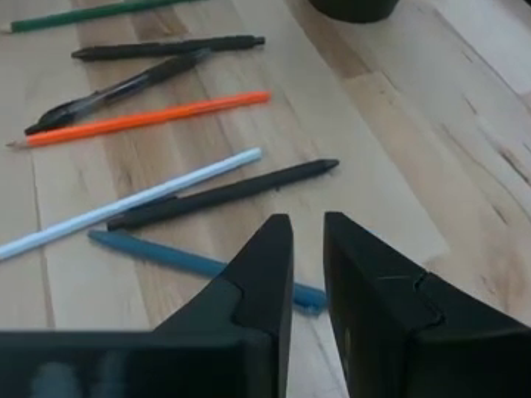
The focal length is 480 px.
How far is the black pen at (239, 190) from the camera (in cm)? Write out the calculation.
True size ≈ 14.6 cm
Endpoints: (106, 226), (337, 164)
Size in the image = √((337 - 106)² + (226 - 164)²) = 239 px
Depth = focal length × true size / size in the image = 480 × 14.6 / 239 = 29.3 cm
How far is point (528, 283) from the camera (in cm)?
27.4
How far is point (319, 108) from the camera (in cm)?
34.6
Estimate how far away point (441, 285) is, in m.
0.070
